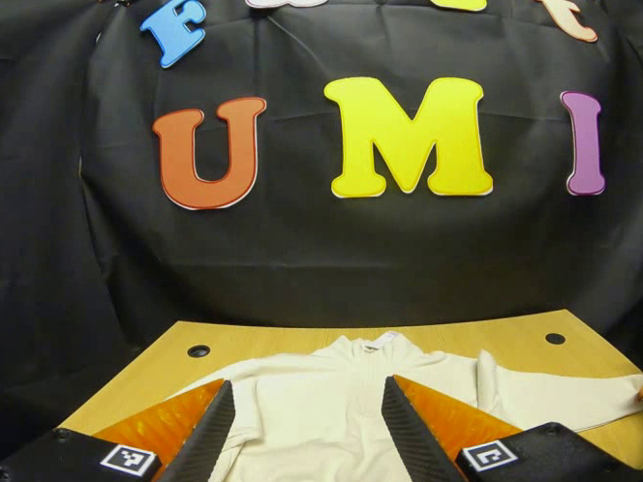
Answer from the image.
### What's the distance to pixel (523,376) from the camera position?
Roughly 17.0 inches.

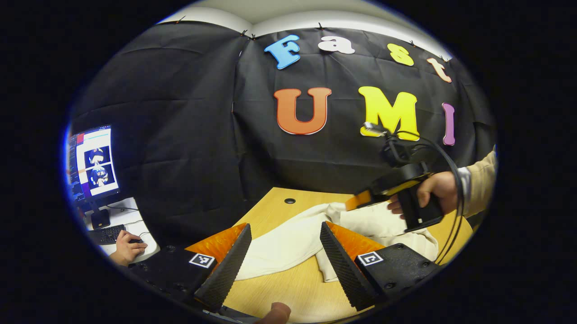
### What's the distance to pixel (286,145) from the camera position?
Roughly 29.9 inches.

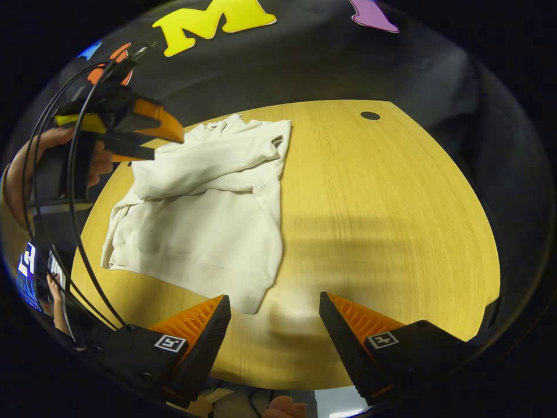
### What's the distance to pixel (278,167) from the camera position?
Roughly 13.1 inches.

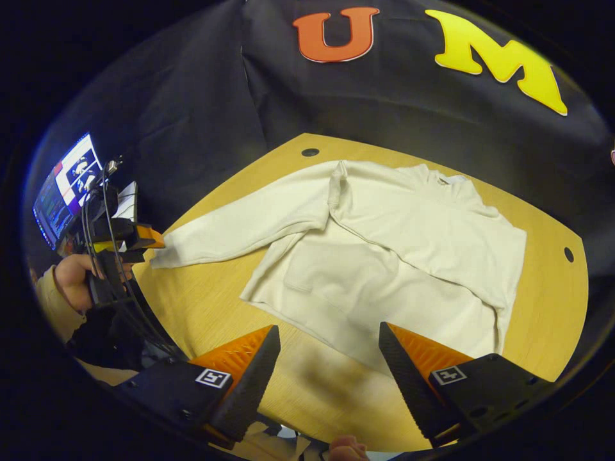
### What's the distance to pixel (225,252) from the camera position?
Roughly 14.9 inches.

